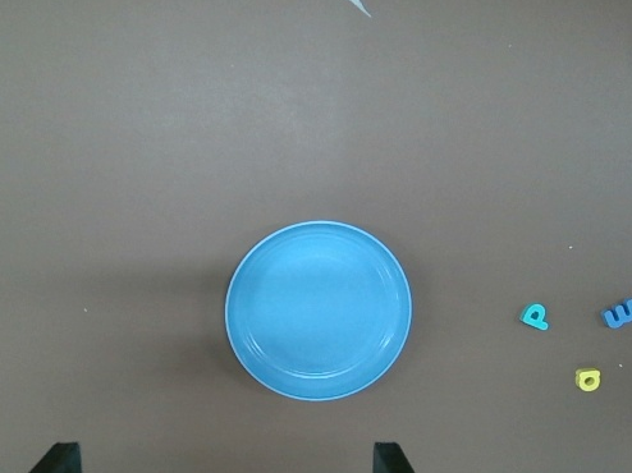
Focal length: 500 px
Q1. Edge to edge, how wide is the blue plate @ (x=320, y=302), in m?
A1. 0.196

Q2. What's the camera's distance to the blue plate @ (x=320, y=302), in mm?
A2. 538

